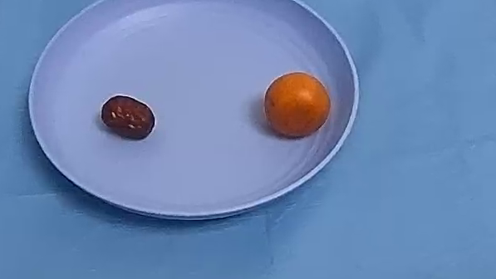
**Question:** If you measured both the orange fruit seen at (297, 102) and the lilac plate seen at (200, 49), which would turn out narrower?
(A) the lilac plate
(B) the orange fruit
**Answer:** B

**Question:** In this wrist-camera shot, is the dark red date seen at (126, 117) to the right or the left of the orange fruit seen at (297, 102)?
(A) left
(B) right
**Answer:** A

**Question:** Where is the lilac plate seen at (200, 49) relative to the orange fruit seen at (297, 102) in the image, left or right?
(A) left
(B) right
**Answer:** A

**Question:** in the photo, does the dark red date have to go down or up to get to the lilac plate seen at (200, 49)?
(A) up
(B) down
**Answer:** A

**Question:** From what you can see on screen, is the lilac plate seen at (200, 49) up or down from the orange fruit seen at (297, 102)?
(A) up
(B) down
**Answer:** A

